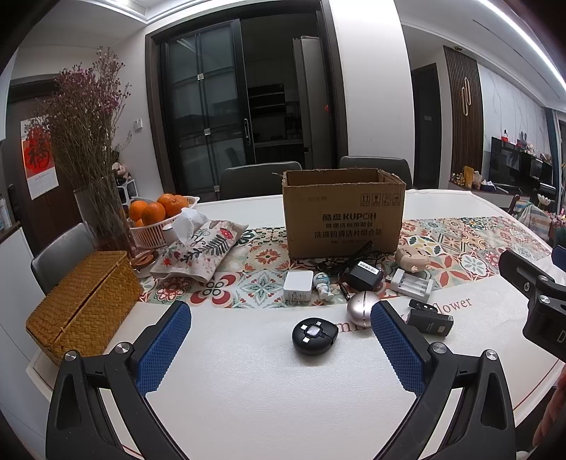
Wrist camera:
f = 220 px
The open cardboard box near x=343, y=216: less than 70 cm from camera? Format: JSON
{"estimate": true}

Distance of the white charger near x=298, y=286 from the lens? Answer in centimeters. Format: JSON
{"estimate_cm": 33.6}

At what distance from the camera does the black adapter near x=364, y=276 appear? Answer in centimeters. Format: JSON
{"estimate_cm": 32.5}

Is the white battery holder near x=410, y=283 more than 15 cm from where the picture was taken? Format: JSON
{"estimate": true}

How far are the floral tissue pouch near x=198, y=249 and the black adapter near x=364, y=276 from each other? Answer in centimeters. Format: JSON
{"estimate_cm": 30.0}

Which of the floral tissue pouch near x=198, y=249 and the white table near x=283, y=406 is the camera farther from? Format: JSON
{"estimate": "floral tissue pouch"}

